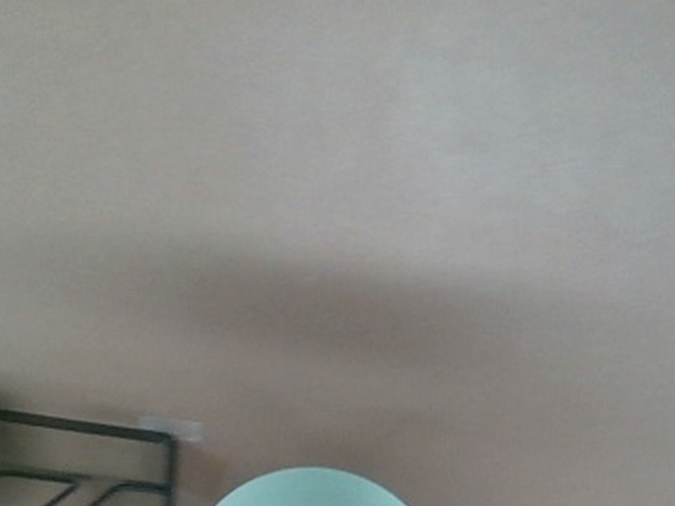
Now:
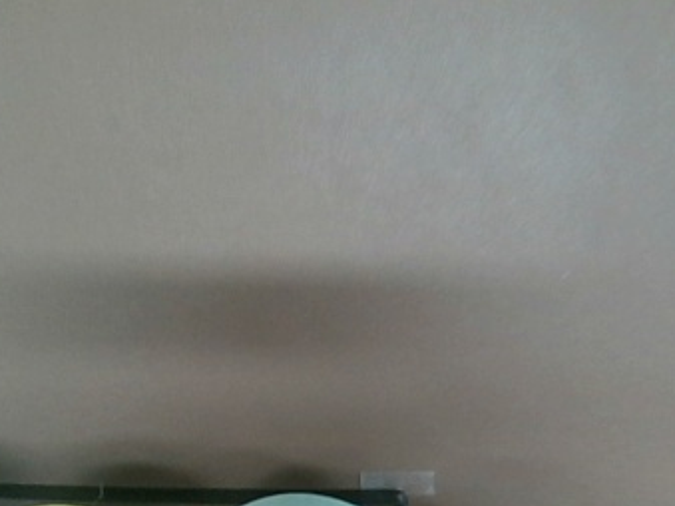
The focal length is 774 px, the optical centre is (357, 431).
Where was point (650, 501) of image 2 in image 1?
[373, 470]
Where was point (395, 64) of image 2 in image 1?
[189, 92]
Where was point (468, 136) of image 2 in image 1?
[243, 156]
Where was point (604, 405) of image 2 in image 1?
[339, 387]
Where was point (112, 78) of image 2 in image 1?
out of view
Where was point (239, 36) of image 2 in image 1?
[70, 54]
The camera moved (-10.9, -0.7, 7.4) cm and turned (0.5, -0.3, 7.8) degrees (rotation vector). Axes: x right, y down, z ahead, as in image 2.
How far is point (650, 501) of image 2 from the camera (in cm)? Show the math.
Same point in image 1: (373, 470)
Lens distortion: small
Corrected for the turn = (373, 470) rotated by (-0.5, 0.3, -7.8) degrees = (383, 474)
Disparity in x = 383 - 650 = -267 px
Pixels from centre = 383 - 357 = 26 px
Depth = (focal length * move right - pixels from centre * move ahead) / disparity = (774 * (-10.9) - 26 * 7.4) / (-267) = (-8436.6 - 192.4) / (-267) = -8629 / (-267) = 32.3 cm
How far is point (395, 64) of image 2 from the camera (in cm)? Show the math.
Same point in image 1: (189, 92)
Lens distortion: small
Corrected for the turn = (189, 92) rotated by (-0.5, 0.3, -7.8) degrees = (150, 126)
Disparity in x = 150 - 395 = -245 px
Pixels from centre = 150 - 357 = -207 px
Depth = (focal length * move right - pixels from centre * move ahead) / disparity = (774 * (-10.9) - (-207) * 7.4) / (-245) = (-8436.6 - (-1531.8)) / (-245) = -6904.8 / (-245) = 28.2 cm
